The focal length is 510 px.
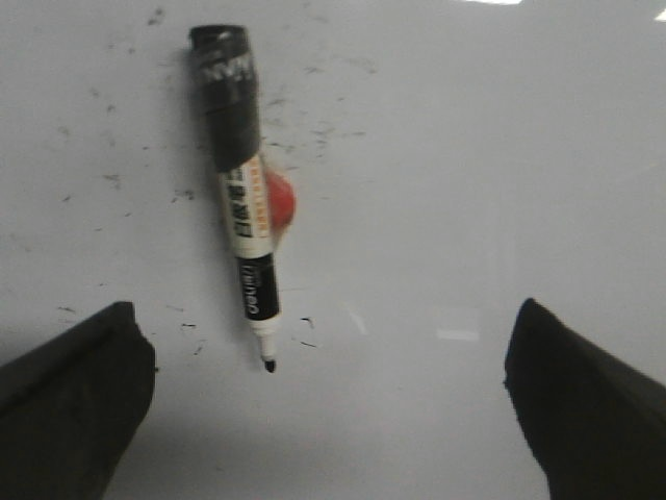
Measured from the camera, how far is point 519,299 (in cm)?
24.2

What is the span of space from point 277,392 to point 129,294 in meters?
0.087

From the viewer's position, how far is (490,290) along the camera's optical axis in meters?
0.239

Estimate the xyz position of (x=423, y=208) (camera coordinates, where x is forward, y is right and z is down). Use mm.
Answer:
(221, 39, -8)

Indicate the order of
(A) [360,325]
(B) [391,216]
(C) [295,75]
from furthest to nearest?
(A) [360,325], (B) [391,216], (C) [295,75]

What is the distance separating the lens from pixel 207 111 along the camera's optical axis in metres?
0.173

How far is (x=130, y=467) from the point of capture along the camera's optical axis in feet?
0.887

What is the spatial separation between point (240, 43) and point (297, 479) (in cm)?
23.2

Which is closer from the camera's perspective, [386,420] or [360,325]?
[360,325]

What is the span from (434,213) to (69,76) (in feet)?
0.503

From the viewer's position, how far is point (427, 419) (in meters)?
0.269

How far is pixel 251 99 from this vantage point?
0.570ft

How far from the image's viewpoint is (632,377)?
7.5cm

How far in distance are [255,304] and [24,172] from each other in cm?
10.5

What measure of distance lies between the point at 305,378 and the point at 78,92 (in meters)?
0.162

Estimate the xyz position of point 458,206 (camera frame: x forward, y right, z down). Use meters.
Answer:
(0.221, 0.054, -0.009)

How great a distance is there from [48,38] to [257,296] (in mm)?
121

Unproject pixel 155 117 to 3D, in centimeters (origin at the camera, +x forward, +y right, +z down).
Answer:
(19.8, -6.9, -4.2)

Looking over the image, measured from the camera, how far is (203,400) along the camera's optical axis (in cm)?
25.6

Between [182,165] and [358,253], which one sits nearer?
[182,165]

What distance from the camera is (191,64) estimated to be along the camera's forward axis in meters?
0.191

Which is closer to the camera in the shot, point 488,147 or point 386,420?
point 488,147

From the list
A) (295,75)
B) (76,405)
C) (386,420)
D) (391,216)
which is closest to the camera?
(76,405)
